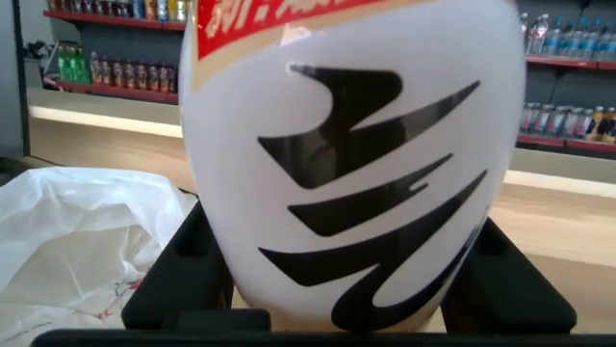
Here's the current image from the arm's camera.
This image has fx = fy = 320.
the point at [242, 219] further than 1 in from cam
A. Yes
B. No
A.
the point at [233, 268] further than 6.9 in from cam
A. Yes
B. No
B.
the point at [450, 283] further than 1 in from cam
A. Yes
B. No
A.
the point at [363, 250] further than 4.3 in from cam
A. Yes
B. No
B.
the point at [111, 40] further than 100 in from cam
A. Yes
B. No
B.
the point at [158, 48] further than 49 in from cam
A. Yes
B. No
A.
